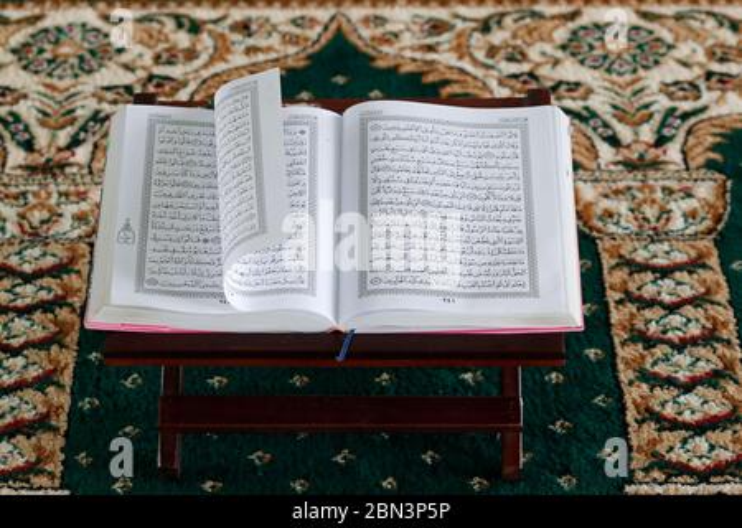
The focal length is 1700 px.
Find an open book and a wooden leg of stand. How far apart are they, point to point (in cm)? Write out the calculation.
Open book: at (333, 220), depth: about 118.2 cm
Wooden leg of stand: at (511, 436), depth: about 130.4 cm
Gap across the image: about 21.1 cm
Depth gap = 130.4 - 118.2 = 12.2 cm
Distance = sqrt(gap across the image^2 + depth gap^2) = sqrt(21.1^2 + 12.2^2) = 24.4 cm
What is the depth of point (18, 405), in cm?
136.7
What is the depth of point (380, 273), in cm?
115.2
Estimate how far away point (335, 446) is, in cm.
134.6
